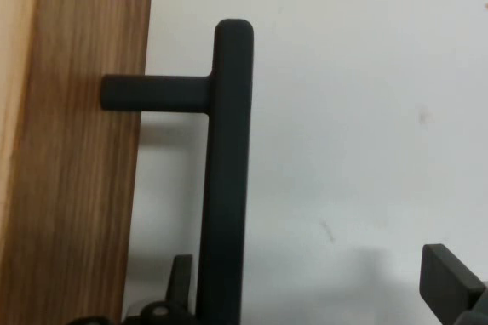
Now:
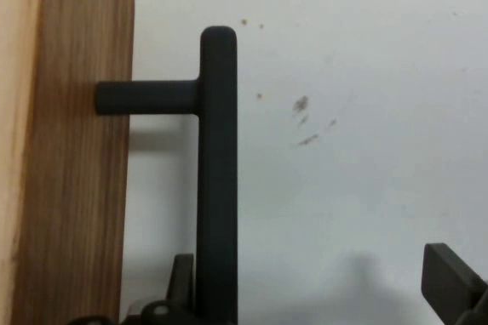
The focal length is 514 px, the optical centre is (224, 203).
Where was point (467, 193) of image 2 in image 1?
out of view
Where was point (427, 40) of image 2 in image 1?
out of view
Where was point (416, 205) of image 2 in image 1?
out of view
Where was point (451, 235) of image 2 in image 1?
out of view
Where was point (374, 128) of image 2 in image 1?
out of view
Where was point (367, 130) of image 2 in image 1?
out of view
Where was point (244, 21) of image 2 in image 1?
out of view
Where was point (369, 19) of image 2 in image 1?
out of view
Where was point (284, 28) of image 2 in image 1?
out of view
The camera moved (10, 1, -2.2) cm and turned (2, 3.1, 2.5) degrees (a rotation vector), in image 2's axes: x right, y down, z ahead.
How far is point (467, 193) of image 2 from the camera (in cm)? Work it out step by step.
Match in image 1: out of view, so can't triangulate
Depth by eye ≈ 24.3 cm
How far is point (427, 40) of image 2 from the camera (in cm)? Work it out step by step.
Match in image 1: out of view, so can't triangulate
Depth by eye ≈ 26.4 cm
